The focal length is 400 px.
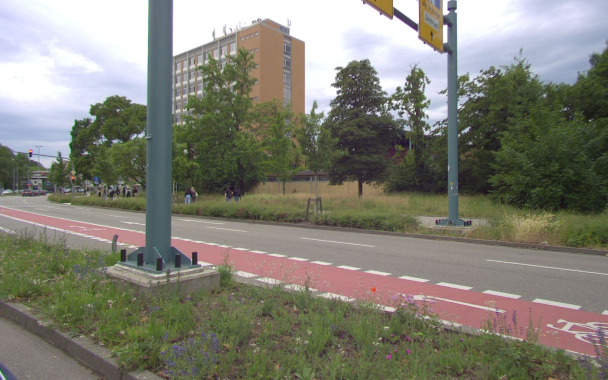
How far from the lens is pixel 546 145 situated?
18.3 meters

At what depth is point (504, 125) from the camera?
90.3 ft

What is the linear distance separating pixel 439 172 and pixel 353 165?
8.83m

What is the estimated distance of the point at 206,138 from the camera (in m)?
40.3

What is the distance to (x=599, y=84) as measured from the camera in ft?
86.2

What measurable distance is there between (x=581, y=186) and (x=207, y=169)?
32.2 meters

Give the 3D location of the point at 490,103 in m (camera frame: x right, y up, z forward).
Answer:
(13.37, 6.01, 27.90)

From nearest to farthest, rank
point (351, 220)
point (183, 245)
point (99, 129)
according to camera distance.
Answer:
point (183, 245) < point (351, 220) < point (99, 129)

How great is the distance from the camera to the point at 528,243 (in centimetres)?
1102

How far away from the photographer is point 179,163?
26.9 m

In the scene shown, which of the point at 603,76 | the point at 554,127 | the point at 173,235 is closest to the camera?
the point at 173,235

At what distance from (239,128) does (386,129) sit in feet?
57.3

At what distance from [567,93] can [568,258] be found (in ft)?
62.9

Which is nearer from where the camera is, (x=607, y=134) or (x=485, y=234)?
(x=485, y=234)

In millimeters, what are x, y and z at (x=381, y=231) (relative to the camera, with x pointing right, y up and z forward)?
(2913, -1490, 14859)

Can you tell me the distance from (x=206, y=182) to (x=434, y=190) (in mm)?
28889

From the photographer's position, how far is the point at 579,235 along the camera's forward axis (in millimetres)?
10533

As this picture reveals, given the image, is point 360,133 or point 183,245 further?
point 360,133

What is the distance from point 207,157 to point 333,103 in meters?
19.3

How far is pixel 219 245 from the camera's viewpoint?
1167 centimetres

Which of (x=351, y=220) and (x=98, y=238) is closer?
(x=98, y=238)

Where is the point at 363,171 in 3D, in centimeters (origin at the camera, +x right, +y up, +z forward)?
(441, 130, 2923)

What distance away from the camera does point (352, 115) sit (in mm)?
30837
